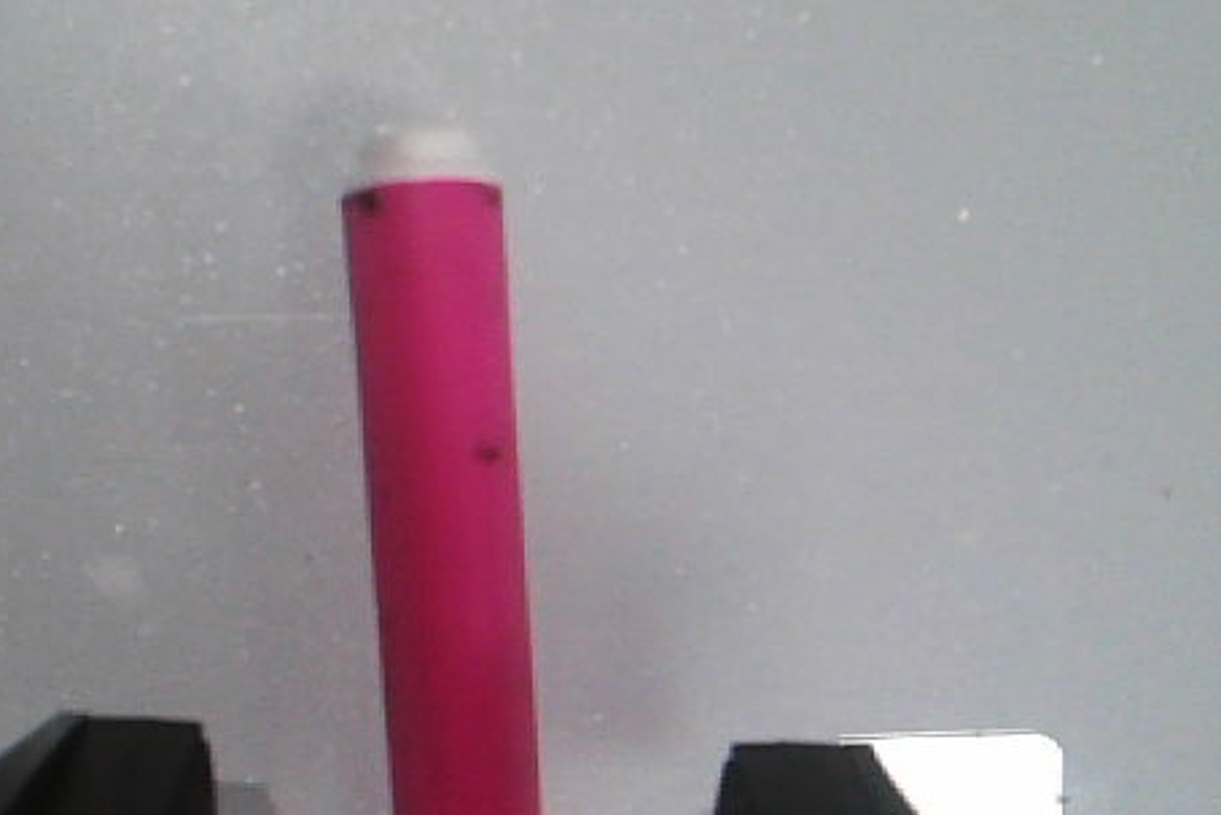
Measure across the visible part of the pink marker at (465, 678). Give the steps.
Physical size: about 1.4 cm
Edges: (385, 684), (529, 674)
Apparent size = sqrt((529 - 385)^2 + (684 - 674)^2) = 144 px
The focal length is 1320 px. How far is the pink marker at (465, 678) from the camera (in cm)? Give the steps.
Depth = focal length * physical size / apparent size = 1320 * 1.4 / 144 = 12.8 cm
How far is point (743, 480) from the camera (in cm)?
14.3
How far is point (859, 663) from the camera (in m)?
0.146
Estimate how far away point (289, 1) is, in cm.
13.5
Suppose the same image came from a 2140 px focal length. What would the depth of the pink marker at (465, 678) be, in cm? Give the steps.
Depth = focal length * physical size / apparent size = 2140 * 1.4 / 144 = 20.8 cm
